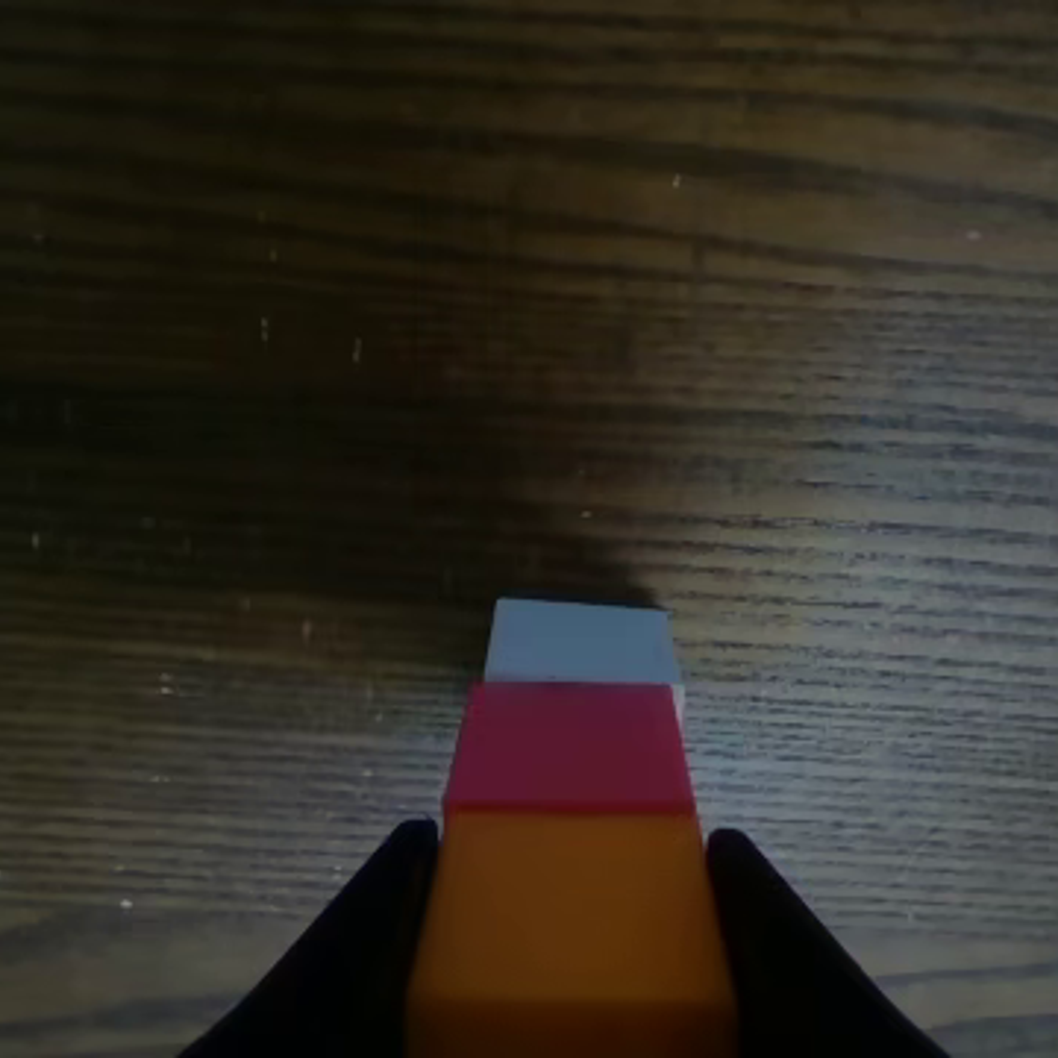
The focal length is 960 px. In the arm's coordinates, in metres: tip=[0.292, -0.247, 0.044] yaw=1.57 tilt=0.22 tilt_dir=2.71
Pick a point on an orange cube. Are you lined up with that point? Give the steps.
Orange cube: pixel (565, 927)
Spot straight below the gripper: (551, 669)
Offset right in the picture ≈ 0.000 m
Offset up in the picture ≈ 0.007 m, after correcting for the viewing angle (in raw pixels, the point is below the landing spot)
Picture right, in the arm's axes = (cos(yaw), sin(yaw)) = (cos(1.57), sin(1.57)) = (0.001, 1.000)
Picture up, in the arm's axes = (-sin(yaw), cos(yaw)) = (-1.000, 0.001)
Move = offset right * picture right + offset up * picture up = 0.000 * (0.001, 1.000) + 0.007 * (-1.000, 0.001) = (-0.007, 0.000) m
Goal = tip + move = (0.292, -0.247) + (-0.007, 0.000) = (0.285, -0.247) m
Distance to move = sqrt((-0.007)^2 + 0.000^2) = 0.007 m
Lined up (within 0.02 m)? 0.007 < 0.02, so yes
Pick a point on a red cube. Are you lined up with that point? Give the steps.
Red cube: pixel (571, 747)
Spot straight below the gripper: (551, 669)
Offset right in the picture ≈ 0.002 m
Offset up in the picture ≈ 0.008 m, after correcting for the viewing angle (in raw pixels, the point is below the landing spot)
Picture right, in the arm's axes = (cos(yaw), sin(yaw)) = (cos(1.57), sin(1.57)) = (0.001, 1.000)
Picture up, in the arm's axes = (-sin(yaw), cos(yaw)) = (-1.000, 0.001)
Move = offset right * picture right + offset up * picture up = 0.002 * (0.001, 1.000) + 0.008 * (-1.000, 0.001) = (-0.008, 0.002) m
Goal = tip + move = (0.292, -0.247) + (-0.008, 0.002) = (0.284, -0.245) m
Distance to move = sqrt((-0.008)^2 + 0.002^2) = 0.008 m
Lined up (within 0.02 m)? 0.008 < 0.02, so yes
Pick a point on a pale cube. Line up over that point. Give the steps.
Pale cube: pixel (580, 645)
Spot straight below the gripper: (551, 669)
Offset right in the picture ≈ 0.004 m
Offset up in the picture ≈ 0.009 m
Picture right, in the arm's axes = (cos(yaw), sin(yaw)) = (cos(1.57), sin(1.57)) = (0.001, 1.000)
Picture up, in the arm's axes = (-sin(yaw), cos(yaw)) = (-1.000, 0.001)
Move = offset right * picture right + offset up * picture up = 0.004 * (0.001, 1.000) + 0.009 * (-1.000, 0.001) = (-0.009, 0.004) m
Goal = tip + move = (0.292, -0.247) + (-0.009, 0.004) = (0.283, -0.243) m
Distance to move = sqrt((-0.009)^2 + 0.004^2) = 0.010 m
Already lined up (within 0.02 m)? 0.010 < 0.02, so yes
